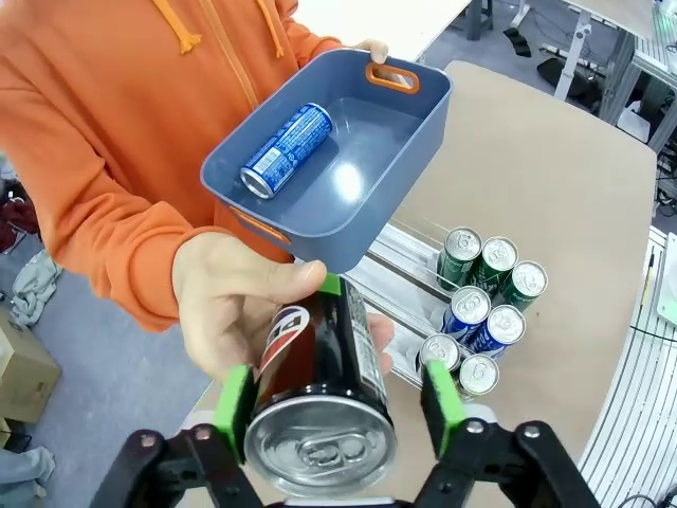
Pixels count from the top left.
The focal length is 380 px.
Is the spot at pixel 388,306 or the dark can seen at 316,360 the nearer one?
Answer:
The dark can seen at 316,360
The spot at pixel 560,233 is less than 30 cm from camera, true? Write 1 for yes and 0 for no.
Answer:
0
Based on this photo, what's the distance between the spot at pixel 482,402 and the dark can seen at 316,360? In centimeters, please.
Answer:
51.0 cm
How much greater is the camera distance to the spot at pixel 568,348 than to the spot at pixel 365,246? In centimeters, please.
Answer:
14.7 cm
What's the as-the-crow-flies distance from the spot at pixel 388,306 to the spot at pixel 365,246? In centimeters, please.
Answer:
24.0 cm
